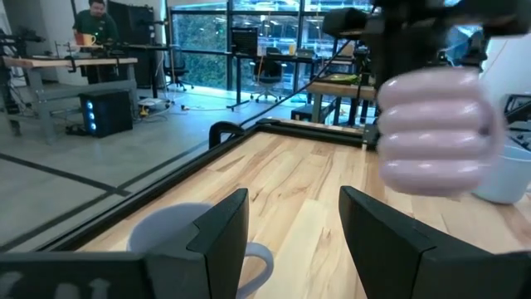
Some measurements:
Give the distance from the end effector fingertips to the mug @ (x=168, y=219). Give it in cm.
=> 17.9 centimeters
